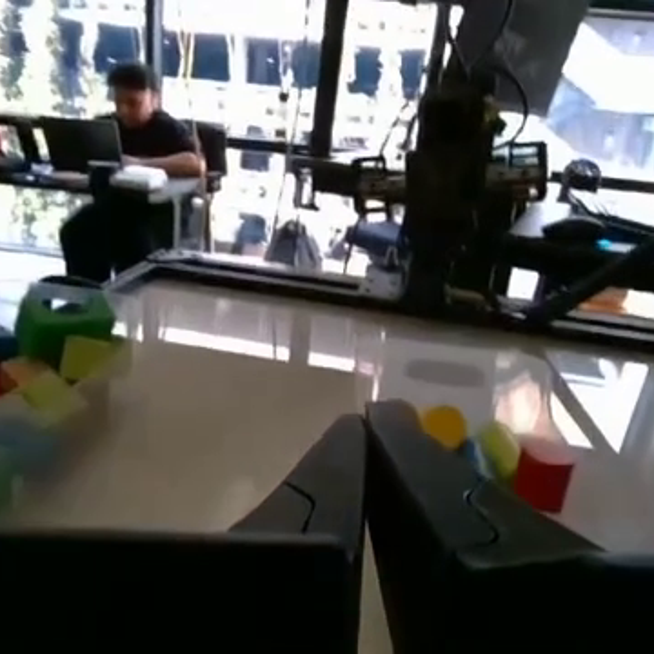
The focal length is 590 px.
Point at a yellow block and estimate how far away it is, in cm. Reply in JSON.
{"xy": [453, 424], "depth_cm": 38.1}
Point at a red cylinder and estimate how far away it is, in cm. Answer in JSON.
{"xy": [545, 455], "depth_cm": 33.0}
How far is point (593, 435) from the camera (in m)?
0.499
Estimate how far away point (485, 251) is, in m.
1.038
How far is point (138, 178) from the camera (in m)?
2.019
